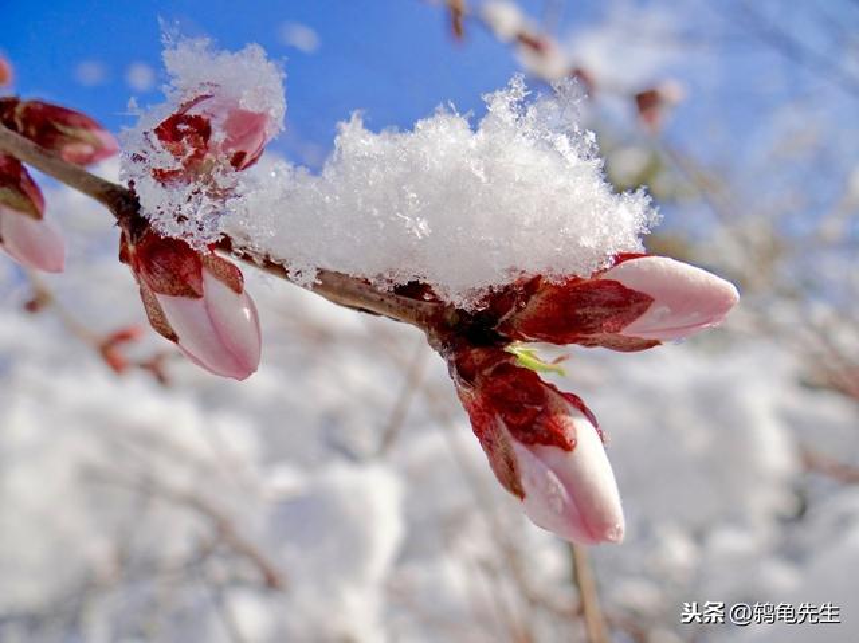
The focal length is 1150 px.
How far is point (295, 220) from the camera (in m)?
0.089
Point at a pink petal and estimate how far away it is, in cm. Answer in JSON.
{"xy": [674, 297], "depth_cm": 8.4}
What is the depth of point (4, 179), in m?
0.105
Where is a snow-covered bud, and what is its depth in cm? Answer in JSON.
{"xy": [622, 306], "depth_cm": 8.6}
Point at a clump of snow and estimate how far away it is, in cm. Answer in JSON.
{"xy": [397, 189], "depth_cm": 8.9}
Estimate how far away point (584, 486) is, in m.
0.084
